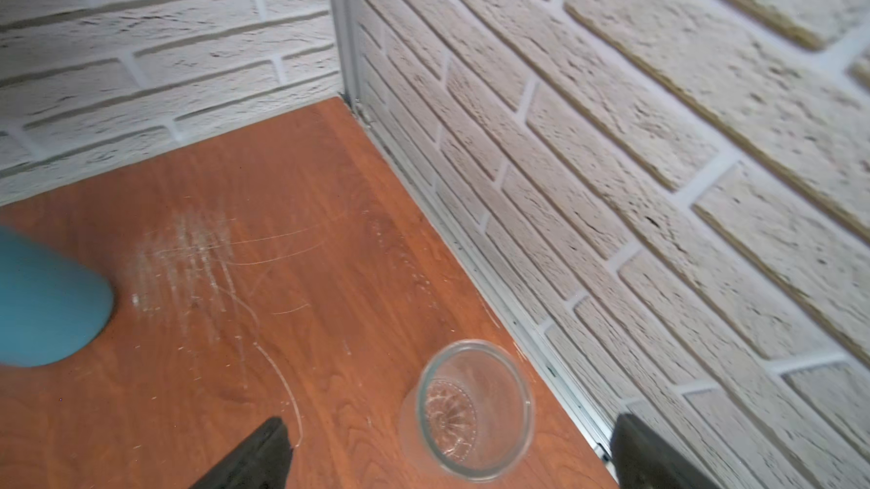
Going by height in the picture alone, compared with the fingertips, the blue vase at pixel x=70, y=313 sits higher.
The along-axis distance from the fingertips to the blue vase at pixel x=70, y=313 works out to 20.0 centimeters.
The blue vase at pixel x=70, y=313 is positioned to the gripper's left.
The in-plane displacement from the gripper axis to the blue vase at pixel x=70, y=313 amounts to 36.7 centimeters left and 11.1 centimeters down.
